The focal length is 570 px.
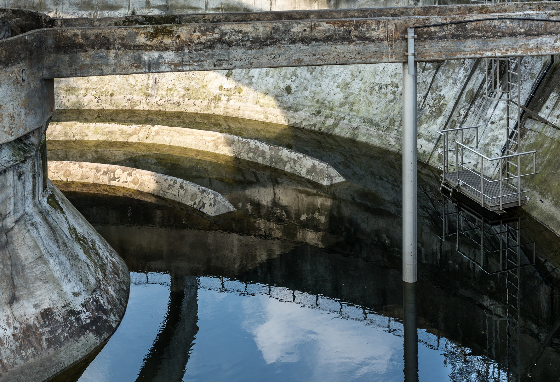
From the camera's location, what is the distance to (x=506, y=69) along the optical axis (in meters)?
13.5

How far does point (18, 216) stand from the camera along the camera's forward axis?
8195 millimetres

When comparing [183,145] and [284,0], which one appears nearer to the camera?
[183,145]

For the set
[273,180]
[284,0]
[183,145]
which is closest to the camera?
[273,180]

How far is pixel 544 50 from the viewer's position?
8789mm

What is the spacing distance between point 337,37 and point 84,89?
712 inches

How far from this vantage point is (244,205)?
14164mm

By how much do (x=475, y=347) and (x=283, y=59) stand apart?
521 cm

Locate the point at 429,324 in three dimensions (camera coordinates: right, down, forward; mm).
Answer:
(2397, 2141, 9164)

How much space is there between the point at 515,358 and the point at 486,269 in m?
2.77

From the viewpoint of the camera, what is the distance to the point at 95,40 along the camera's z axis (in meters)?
8.26

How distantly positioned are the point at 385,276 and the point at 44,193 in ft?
20.0

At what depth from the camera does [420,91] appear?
1745 cm

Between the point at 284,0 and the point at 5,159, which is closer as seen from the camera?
the point at 5,159

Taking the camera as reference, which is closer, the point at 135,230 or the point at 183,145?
the point at 135,230

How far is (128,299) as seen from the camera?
10.1 metres

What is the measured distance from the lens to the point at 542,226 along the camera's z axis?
12.0 meters

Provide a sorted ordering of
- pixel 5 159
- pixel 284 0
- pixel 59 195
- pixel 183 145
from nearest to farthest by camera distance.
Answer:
pixel 5 159, pixel 59 195, pixel 183 145, pixel 284 0

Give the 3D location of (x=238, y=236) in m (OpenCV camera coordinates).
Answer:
(-0.91, 1.01, 12.53)

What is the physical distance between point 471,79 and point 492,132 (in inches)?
85.0

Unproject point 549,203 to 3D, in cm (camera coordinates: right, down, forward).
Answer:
(571, 27, 1211)

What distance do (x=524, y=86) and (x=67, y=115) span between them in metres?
16.9

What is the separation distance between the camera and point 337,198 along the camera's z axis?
560 inches
